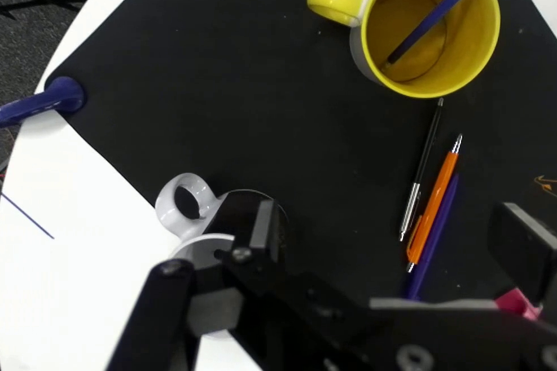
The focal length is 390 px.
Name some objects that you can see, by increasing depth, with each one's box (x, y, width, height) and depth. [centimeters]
1. white mug: [155, 173, 116, 97], 32.8 cm
2. black pen: [400, 98, 44, 143], 35.2 cm
3. purple pen: [406, 174, 53, 126], 35.8 cm
4. orange pen: [406, 134, 56, 138], 36.3 cm
5. pink object: [495, 288, 46, 32], 37.6 cm

